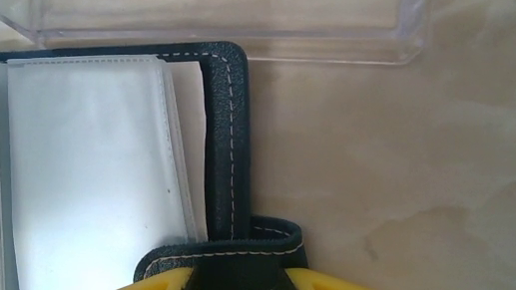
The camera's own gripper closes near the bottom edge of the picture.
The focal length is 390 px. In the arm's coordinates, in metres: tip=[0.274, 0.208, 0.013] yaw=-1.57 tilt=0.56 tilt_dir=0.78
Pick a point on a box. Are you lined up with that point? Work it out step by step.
Box: at (220, 5)
Where the gripper would land: (242, 286)
Error right in the image ≈ -0.008 m
Error up in the image ≈ 0.068 m
Image right, in the arm's axes = (cos(yaw), sin(yaw)) = (cos(-1.57), sin(-1.57)) = (0.001, -1.000)
Image up, in the arm's axes = (-sin(yaw), cos(yaw)) = (1.000, 0.001)
Move = error right * image right + error up * image up = -0.008 * (0.001, -1.000) + 0.068 * (1.000, 0.001) = (0.068, 0.008) m
Target = tip + move = (0.274, 0.208) + (0.068, 0.008) = (0.342, 0.216) m
Length of the move = sqrt(0.068^2 + 0.008^2) = 0.068 m
Lined up (within 0.02 m)? 0.068 >= 0.02, so no
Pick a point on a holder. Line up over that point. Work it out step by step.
Holder: at (226, 145)
Where the gripper would land: (242, 286)
Error right in the image ≈ -0.003 m
Error up in the image ≈ 0.035 m
Image right, in the arm's axes = (cos(yaw), sin(yaw)) = (cos(-1.57), sin(-1.57)) = (0.001, -1.000)
Image up, in the arm's axes = (-sin(yaw), cos(yaw)) = (1.000, 0.001)
Move = error right * image right + error up * image up = -0.003 * (0.001, -1.000) + 0.035 * (1.000, 0.001) = (0.035, 0.003) m
Target = tip + move = (0.274, 0.208) + (0.035, 0.003) = (0.309, 0.211) m
Length of the move = sqrt(0.035^2 + 0.003^2) = 0.035 m
Lined up to begin with (within 0.02 m)? 0.035 >= 0.02, so no
